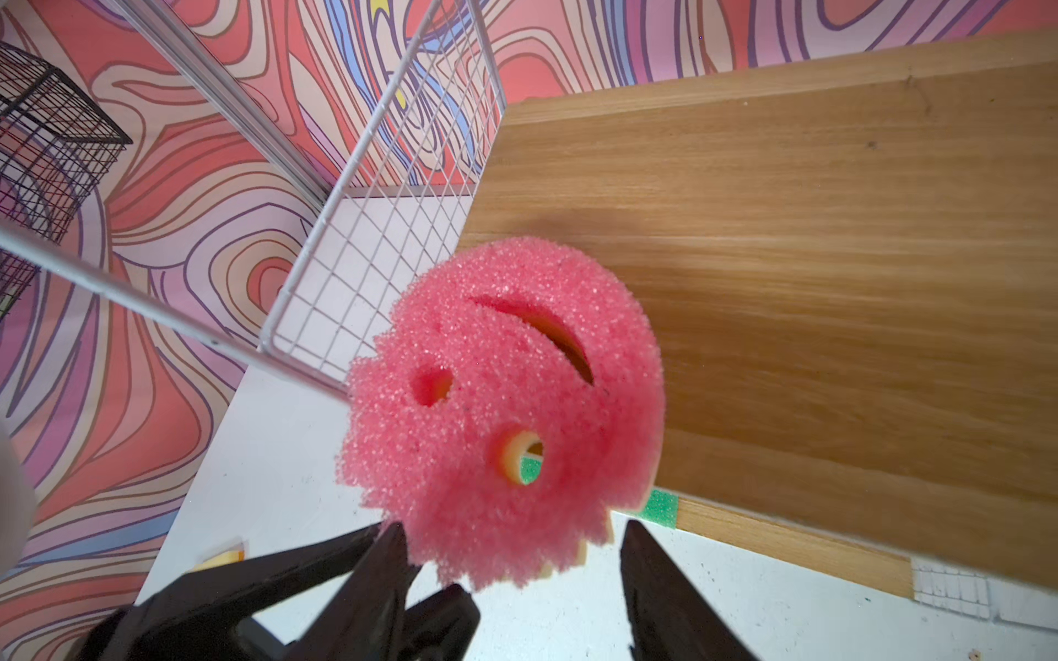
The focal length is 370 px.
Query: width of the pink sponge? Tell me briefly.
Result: Best guess: 9.4 centimeters.
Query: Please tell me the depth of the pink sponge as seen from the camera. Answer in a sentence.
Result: It's 11.5 centimeters away.
